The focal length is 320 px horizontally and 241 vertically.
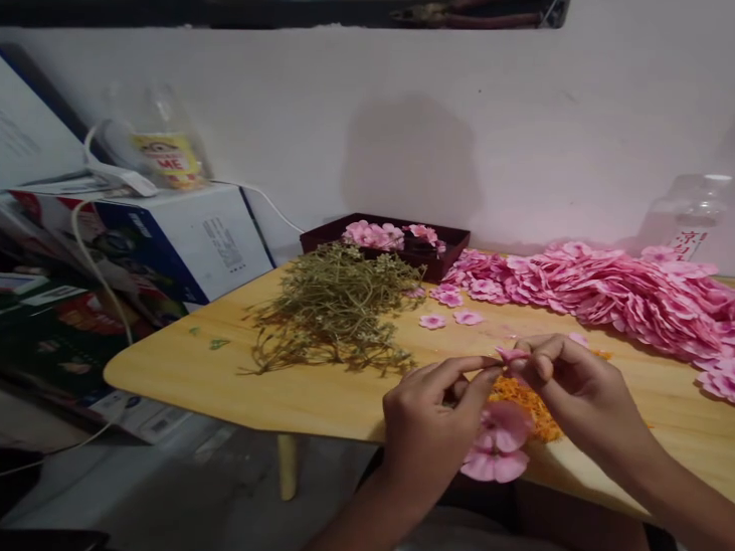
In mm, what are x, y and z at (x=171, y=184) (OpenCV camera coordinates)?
(-368, -238, 789)

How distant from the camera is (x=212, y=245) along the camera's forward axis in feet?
2.660

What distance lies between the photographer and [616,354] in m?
0.316

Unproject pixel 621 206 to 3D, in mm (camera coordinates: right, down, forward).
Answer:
(413, -156, 438)

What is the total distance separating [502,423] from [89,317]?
1036mm

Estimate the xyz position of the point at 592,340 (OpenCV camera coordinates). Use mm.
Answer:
(288, 111, 346)

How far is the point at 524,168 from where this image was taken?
485 millimetres

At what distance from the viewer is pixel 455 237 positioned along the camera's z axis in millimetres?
602

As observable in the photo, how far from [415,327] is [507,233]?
326 millimetres

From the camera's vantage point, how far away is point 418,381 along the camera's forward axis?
20.5 cm

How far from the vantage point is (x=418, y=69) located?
48.6 cm

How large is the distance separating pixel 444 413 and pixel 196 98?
33.21 inches

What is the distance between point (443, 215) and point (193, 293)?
59.3 cm

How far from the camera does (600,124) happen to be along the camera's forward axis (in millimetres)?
392

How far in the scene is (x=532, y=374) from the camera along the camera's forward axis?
0.189 metres

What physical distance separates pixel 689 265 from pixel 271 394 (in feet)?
1.862

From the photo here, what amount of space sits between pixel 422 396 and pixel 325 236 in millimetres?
466

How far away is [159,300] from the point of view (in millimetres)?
946
